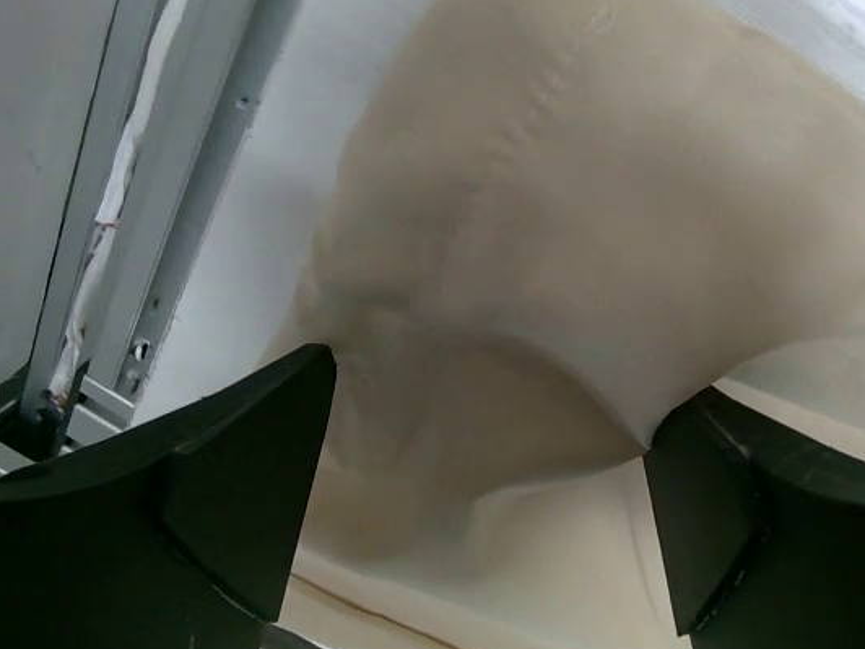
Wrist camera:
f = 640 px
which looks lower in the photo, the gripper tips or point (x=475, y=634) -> Point (x=475, y=634).
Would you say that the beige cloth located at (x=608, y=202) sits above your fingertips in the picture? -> Yes.
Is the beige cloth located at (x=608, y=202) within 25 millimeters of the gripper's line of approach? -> No.
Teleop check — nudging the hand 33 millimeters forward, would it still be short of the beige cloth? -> No.
